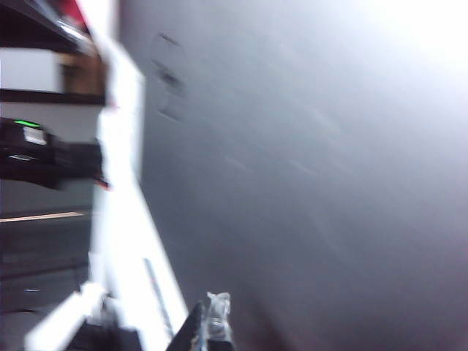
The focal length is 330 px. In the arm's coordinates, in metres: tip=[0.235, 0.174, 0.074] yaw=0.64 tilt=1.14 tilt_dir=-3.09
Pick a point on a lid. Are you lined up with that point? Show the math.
Lid: pixel (307, 183)
Spot straight below the gripper: (331, 280)
Offset right in the image ≈ -0.012 m
Offset up in the image ≈ 0.034 m
Image right, in the arm's axes = (cos(yaw), sin(yaw)) = (cos(0.64), sin(0.64)) = (0.802, 0.597)
Image up, in the arm's axes = (-sin(yaw), cos(yaw)) = (-0.597, 0.802)
Move = offset right × image right + offset up × image up = -0.012 × (0.802, 0.597) + 0.034 × (-0.597, 0.802) = (-0.030, 0.020) m
Goal = tip + move = (0.235, 0.174) + (-0.030, 0.020) = (0.205, 0.194) m
Length of the move = √((-0.030)² + 0.020²) = 0.036 m
Lined up (within 0.02 m)? 0.036 ≥ 0.02, so no
